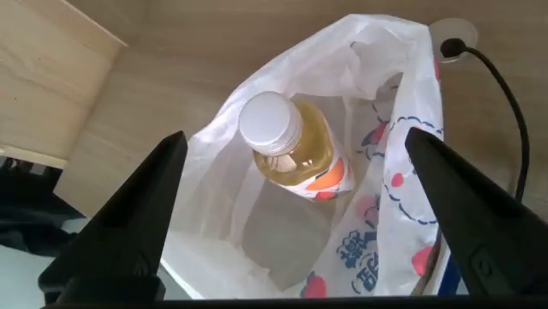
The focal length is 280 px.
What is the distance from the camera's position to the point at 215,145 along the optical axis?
30.6 centimetres

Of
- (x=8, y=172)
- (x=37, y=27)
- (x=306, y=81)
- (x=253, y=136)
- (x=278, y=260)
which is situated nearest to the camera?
(x=253, y=136)

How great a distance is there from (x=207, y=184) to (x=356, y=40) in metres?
0.214

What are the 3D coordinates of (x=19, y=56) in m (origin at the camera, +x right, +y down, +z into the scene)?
(-0.420, -0.159, 0.457)

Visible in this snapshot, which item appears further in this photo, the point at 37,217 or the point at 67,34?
the point at 37,217

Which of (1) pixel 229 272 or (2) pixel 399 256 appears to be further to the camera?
(1) pixel 229 272

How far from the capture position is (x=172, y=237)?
0.286 m

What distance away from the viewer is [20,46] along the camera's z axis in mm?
454

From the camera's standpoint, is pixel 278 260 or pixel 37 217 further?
pixel 37 217

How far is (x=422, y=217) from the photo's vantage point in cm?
19.0

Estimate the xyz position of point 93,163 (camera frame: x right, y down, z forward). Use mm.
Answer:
(-327, 18, 503)

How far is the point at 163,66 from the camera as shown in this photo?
0.517 metres

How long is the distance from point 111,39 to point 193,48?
0.191 m

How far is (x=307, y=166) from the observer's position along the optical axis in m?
0.190

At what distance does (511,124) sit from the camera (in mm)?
262

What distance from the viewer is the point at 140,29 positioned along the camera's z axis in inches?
22.48

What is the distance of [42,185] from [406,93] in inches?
70.66

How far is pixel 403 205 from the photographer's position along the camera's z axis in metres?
0.200

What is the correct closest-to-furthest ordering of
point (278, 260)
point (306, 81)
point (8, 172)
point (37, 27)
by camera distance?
point (306, 81) < point (278, 260) < point (37, 27) < point (8, 172)

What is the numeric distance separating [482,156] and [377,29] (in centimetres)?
17.1

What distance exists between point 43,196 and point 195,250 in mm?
1594

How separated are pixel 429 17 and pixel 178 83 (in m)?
0.385

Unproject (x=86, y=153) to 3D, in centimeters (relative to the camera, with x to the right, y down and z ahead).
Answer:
(-35.6, 0.0, 52.4)
